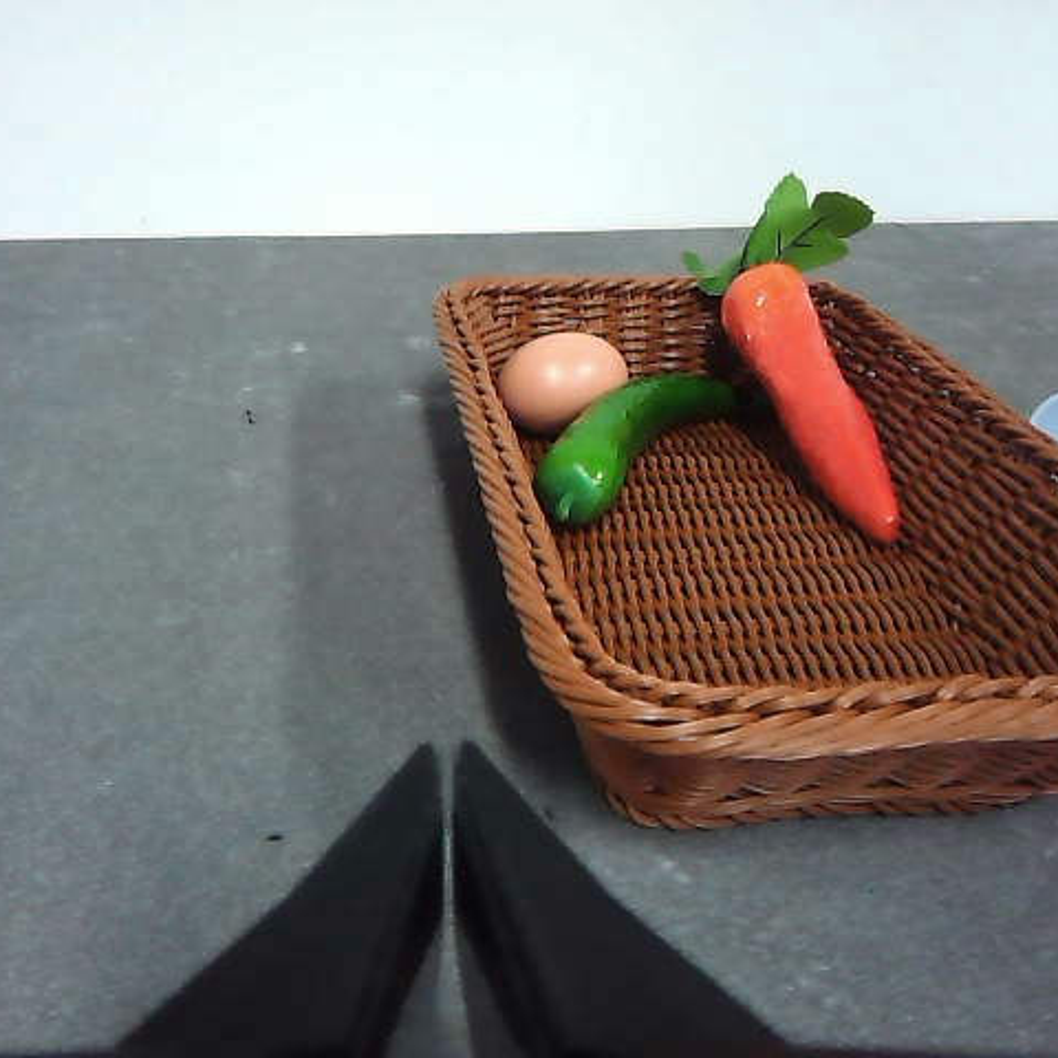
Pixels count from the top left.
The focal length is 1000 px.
**Which direction, right or left, would a robot push the green pepper to get it to the wicker basket located at (x=752, y=662)?**
right

**Compared with 17 mm, is the carrot narrower? True or false?**
False

**Picture-wise, is the carrot up or down from the green pepper?**
up

**From the camera's view, to reach the green pepper, which way must the carrot travel horizontally?**
left

**To reach the wicker basket located at (x=752, y=662) in this image, which way should the green pepper go vertically?**
down

